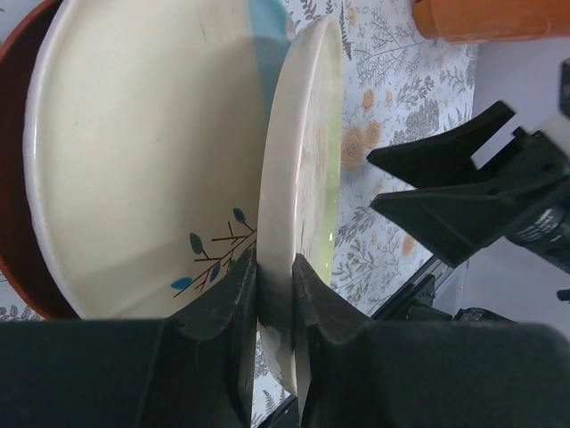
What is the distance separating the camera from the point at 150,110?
0.618ft

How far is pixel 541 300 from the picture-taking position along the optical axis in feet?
2.233

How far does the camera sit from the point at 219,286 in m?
0.102

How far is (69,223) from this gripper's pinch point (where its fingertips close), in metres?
0.099

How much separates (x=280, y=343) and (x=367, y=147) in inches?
11.52

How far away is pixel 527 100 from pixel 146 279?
0.661m

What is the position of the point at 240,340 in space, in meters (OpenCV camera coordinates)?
(-0.008, 0.025, 0.070)

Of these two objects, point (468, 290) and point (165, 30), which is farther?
point (468, 290)

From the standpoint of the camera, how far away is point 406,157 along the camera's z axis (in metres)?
0.317

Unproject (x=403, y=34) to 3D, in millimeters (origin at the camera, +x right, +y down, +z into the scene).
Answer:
(141, -205, 388)

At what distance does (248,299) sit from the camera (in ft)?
0.318

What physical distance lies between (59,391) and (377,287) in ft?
1.549

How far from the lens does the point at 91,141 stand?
0.549ft

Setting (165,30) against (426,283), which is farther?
(426,283)

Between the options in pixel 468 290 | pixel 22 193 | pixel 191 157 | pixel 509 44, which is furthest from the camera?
pixel 468 290

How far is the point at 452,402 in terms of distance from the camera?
2.9 centimetres

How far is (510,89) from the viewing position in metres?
0.586

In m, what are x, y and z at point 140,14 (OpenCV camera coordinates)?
(-0.068, -0.100, 0.170)

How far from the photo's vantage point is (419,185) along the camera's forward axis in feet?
1.095

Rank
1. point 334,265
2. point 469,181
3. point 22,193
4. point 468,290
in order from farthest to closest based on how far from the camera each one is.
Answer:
point 468,290
point 334,265
point 469,181
point 22,193

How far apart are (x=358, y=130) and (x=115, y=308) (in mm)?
282

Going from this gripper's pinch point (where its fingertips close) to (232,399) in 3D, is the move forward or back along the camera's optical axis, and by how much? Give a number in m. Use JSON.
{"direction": "back", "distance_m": 0.083}

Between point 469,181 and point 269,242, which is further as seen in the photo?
point 469,181

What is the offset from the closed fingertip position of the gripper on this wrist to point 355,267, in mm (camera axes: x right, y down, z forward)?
(94, 42, 266)

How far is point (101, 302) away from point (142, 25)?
0.141 meters

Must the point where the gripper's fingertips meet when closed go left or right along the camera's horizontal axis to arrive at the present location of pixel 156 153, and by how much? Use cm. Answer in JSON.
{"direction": "left", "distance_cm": 6.7}

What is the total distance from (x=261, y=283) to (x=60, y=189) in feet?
0.343
